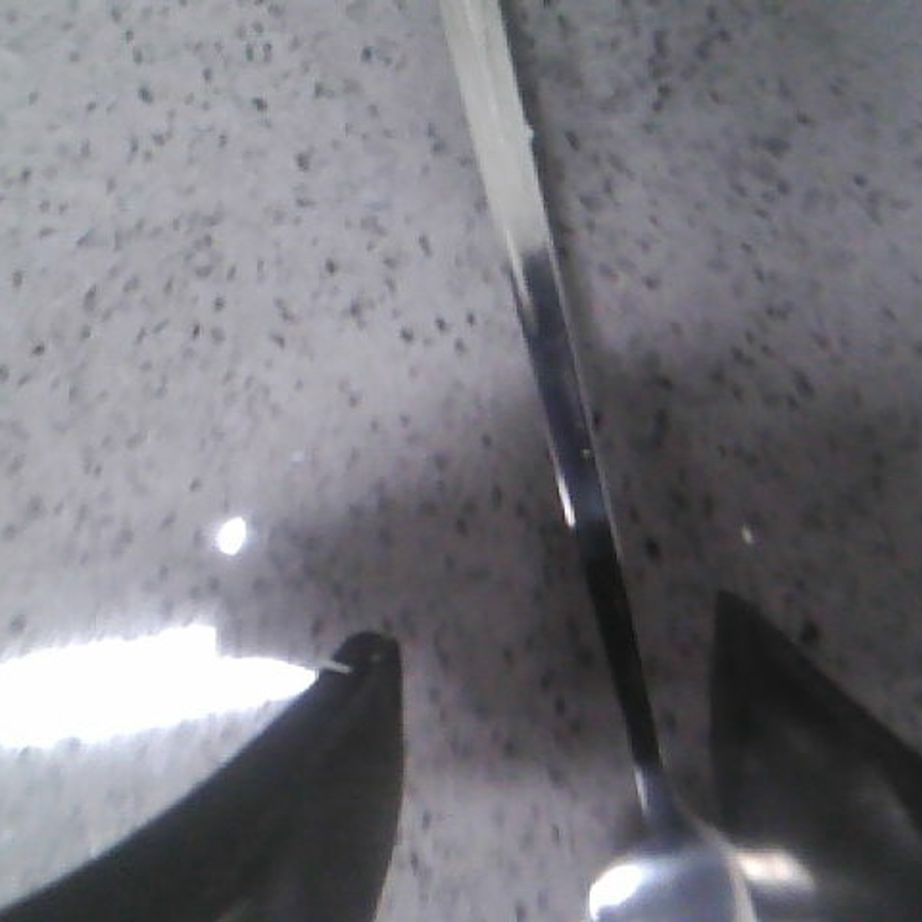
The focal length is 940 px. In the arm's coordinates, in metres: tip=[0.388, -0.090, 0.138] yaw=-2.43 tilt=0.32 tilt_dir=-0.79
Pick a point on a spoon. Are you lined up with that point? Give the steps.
Spoon: at (679, 874)
Going straight down, the gripper lands at: (570, 644)
Gap right in the image ≈ 0.016 m
Gap up in the image ≈ -0.036 m
Image right, in the arm's axes = (cos(yaw), sin(yaw)) = (cos(-2.43), sin(-2.43)) = (-0.757, -0.653)
Image up, in the arm's axes = (-sin(yaw), cos(yaw)) = (0.653, -0.757)
Move = gap right × image right + gap up × image up = 0.016 × (-0.757, -0.653) + (-0.036) × (0.653, -0.757) = (-0.036, 0.017) m
Target = tip + move = (0.388, -0.090) + (-0.036, 0.017) = (0.352, -0.073) m
Distance to move = √((-0.036)² + 0.017²) = 0.040 m
Lined up (within 0.02 m)? 0.040 ≥ 0.02, so no
